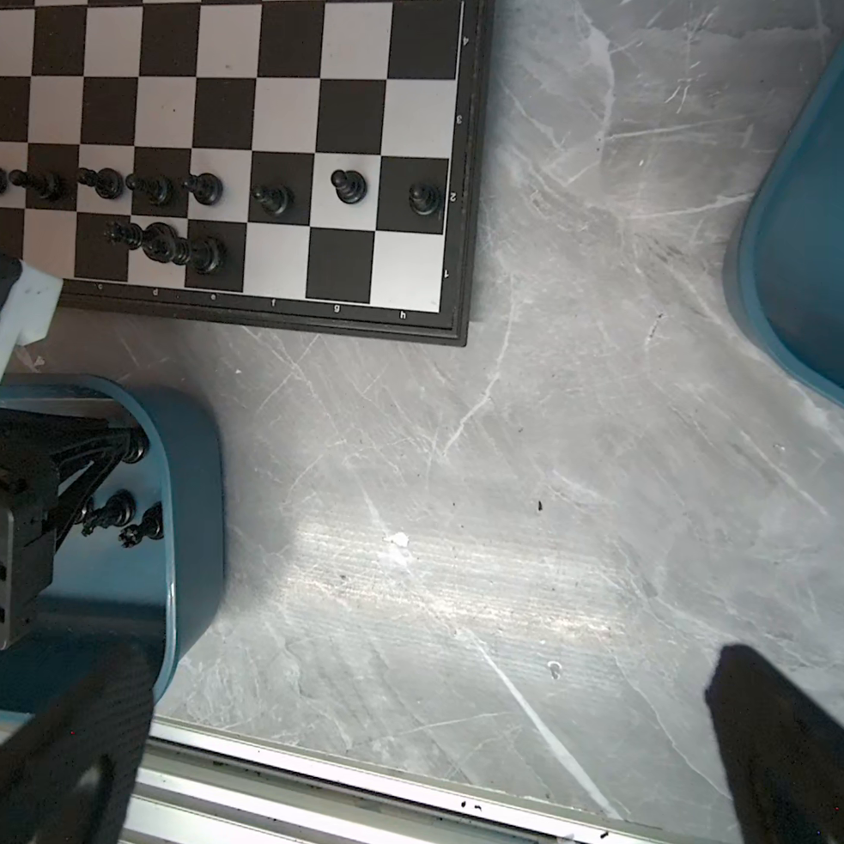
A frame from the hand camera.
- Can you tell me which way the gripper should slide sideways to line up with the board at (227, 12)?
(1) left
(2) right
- 1
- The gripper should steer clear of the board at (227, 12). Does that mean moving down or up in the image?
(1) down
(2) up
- 1
